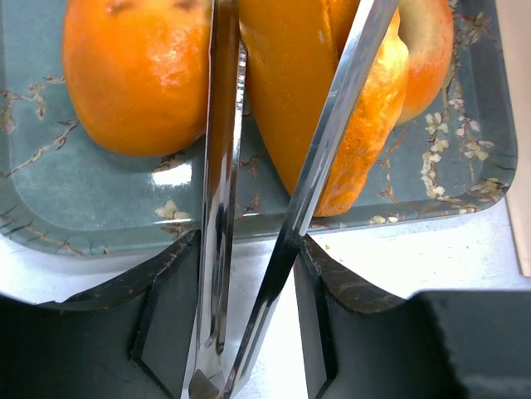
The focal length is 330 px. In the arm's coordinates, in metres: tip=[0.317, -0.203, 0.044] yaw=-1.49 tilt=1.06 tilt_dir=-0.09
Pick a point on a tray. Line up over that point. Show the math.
Tray: at (75, 199)
Where the gripper would land: (240, 240)
Offset right in the picture ≈ -0.079 m
Offset up in the picture ≈ 0.018 m
Picture right, in the arm's axes = (cos(yaw), sin(yaw)) = (cos(-1.49), sin(-1.49)) = (0.081, -0.997)
Picture up, in the arm's axes = (-sin(yaw), cos(yaw)) = (0.997, 0.081)
Move = offset right · picture right + offset up · picture up = -0.079 · (0.081, -0.997) + 0.018 · (0.997, 0.081) = (0.012, 0.080) m
Goal = tip + move = (0.317, -0.203) + (0.012, 0.080) = (0.329, -0.123) m
Distance to move = √(0.012² + 0.080²) = 0.081 m
Lined up before the move (within 0.02 m)? 0.081 ≥ 0.02, so no
